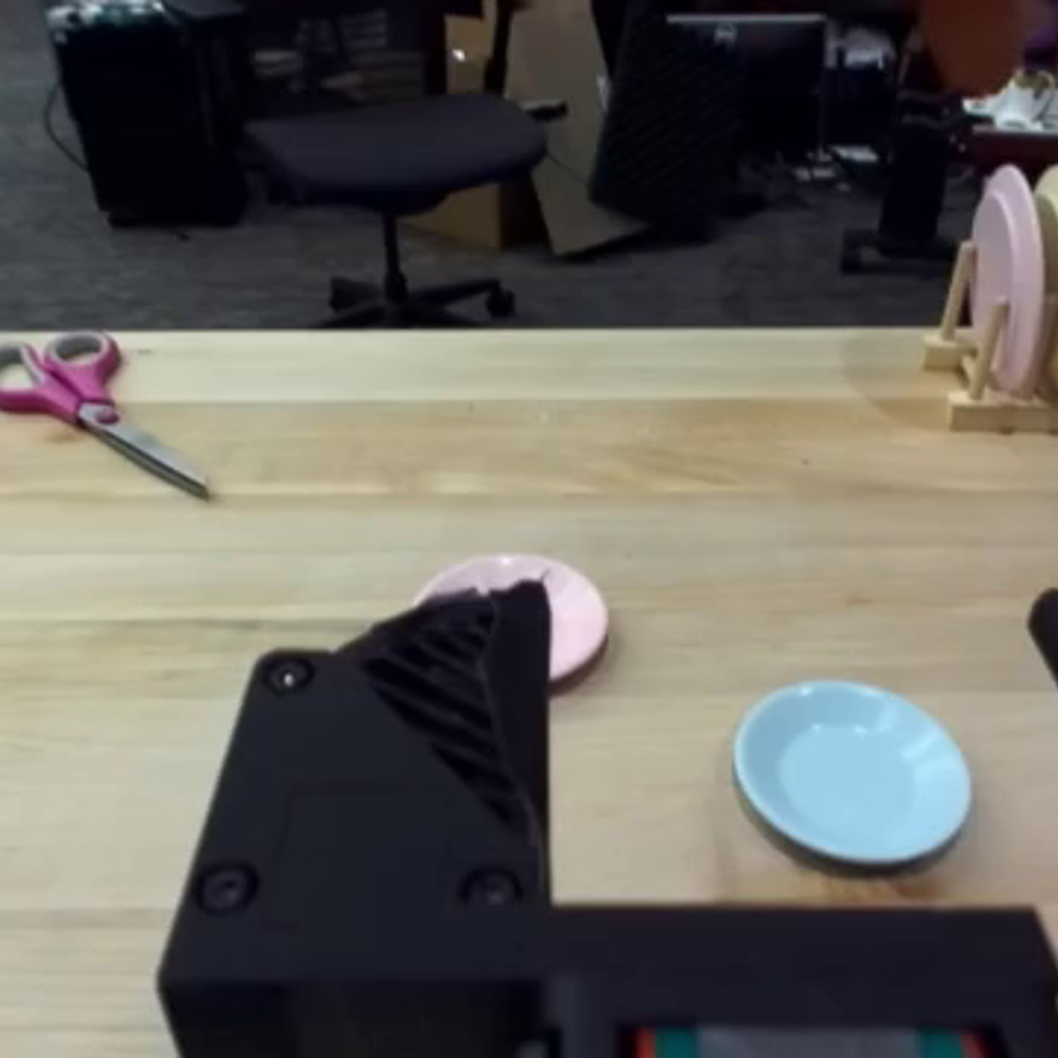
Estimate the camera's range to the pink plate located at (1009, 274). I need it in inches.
About 20.5 inches.
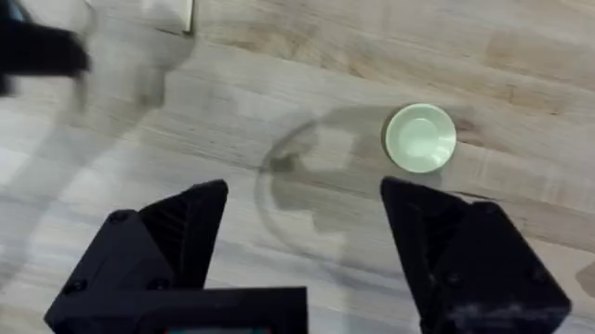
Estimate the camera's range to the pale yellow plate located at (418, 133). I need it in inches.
About 15.4 inches.
